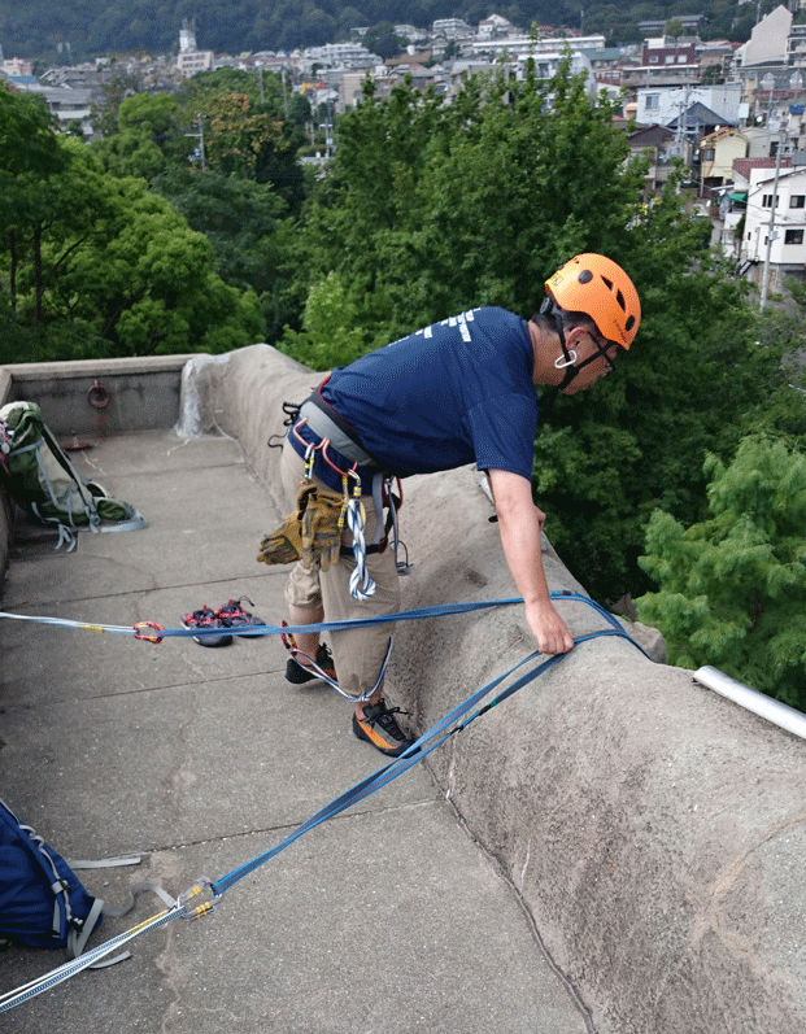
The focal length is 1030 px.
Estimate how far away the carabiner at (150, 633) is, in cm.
328.7
